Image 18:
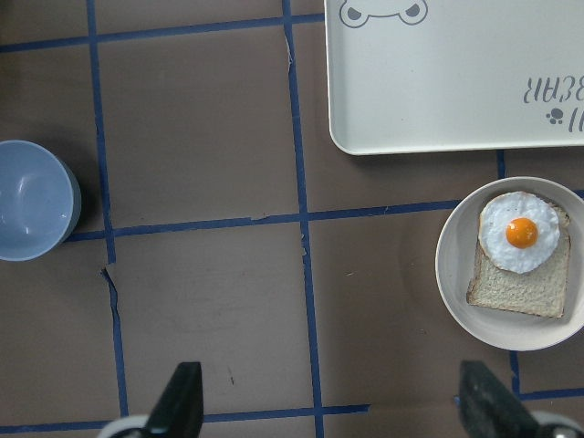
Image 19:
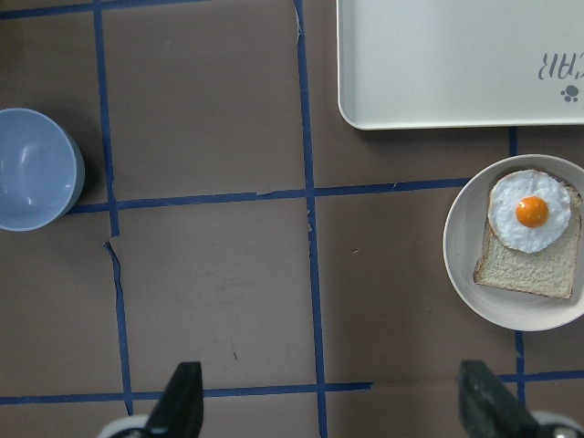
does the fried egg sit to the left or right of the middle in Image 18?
right
